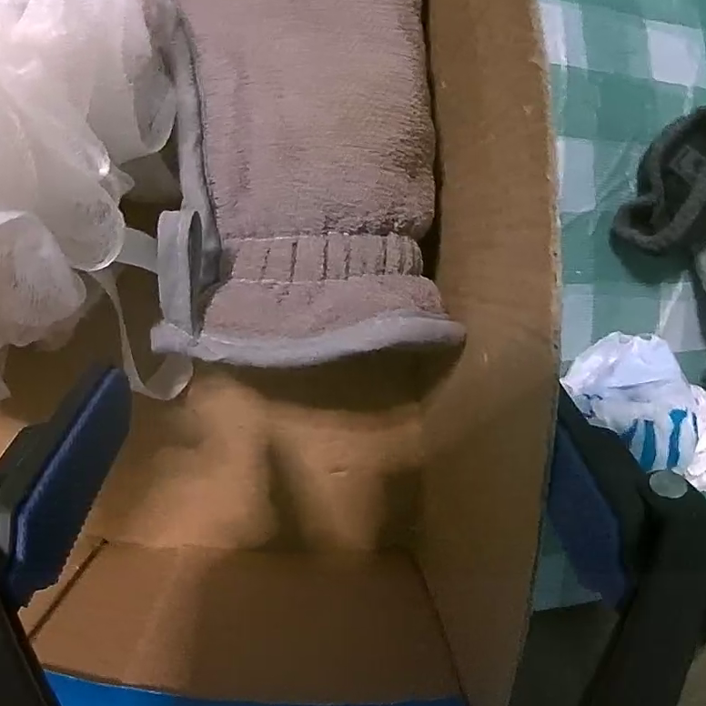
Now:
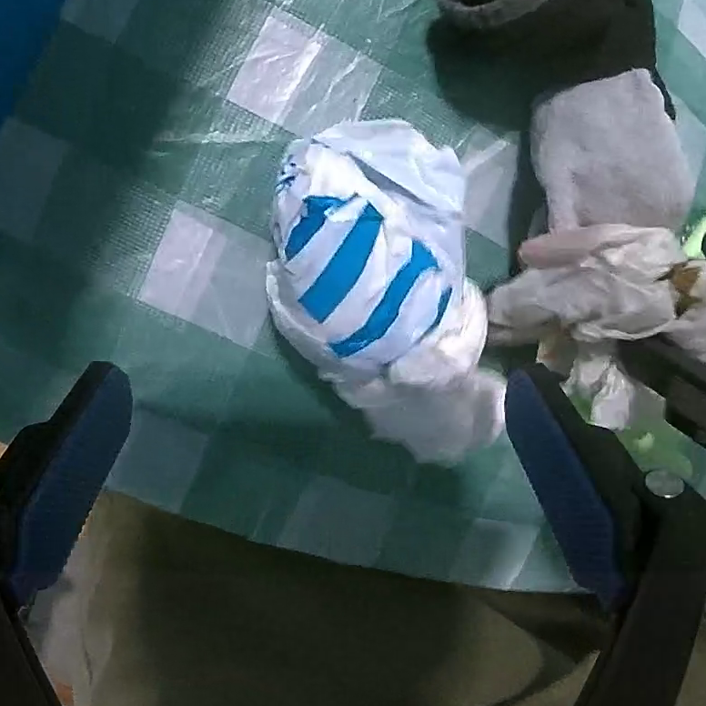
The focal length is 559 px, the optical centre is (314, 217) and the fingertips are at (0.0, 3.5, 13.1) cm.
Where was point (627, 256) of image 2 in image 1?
out of view
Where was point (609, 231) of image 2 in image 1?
out of view
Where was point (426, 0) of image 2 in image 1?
[602, 220]
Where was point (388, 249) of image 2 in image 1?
[660, 436]
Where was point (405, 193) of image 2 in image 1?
[647, 384]
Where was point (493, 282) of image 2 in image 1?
[703, 371]
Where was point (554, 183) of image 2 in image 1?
out of view
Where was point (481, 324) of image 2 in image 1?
out of view
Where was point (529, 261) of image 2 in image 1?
out of view
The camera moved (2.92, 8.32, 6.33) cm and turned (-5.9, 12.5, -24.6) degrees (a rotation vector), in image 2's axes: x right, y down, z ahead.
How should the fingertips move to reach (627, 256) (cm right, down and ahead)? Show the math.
In image 1: out of view, so can't triangulate
Depth by eye ≈ 12.1 cm
Right of the camera ≈ 7.7 cm
Down from the camera ≈ 0.9 cm
Offset = (right, down, depth) − fingertips = (7.7, 0.9, 12.1) − (0.0, 3.5, 13.1) = (7.7, -2.6, -1.0) cm
Between the fingers? no
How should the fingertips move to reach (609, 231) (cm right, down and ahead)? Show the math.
In image 1: out of view, so can't triangulate
Depth by eye ≈ 12.7 cm
Right of the camera ≈ 7.4 cm
Down from the camera ≈ 0.4 cm
Offset = (right, down, depth) − fingertips = (7.4, 0.4, 12.7) − (0.0, 3.5, 13.1) = (7.4, -3.1, -0.4) cm
Between the fingers? no
